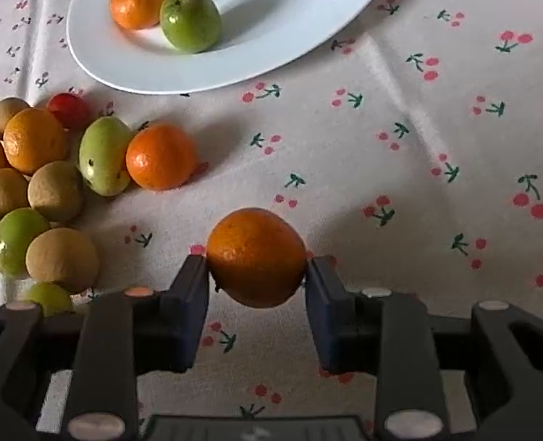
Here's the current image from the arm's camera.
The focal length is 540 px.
Comparing the point at (473, 329) with the point at (365, 116), the nearer to the camera is the point at (473, 329).
Between the point at (520, 255) and the point at (66, 82), the distance is two hundred fifty-two millimetres.
The segment joining the point at (365, 116) and the point at (473, 329) has a length of one hundred forty-two millimetres.
Going straight from the point at (313, 194) to the point at (106, 11) covers one hundred eighty-three millimetres.
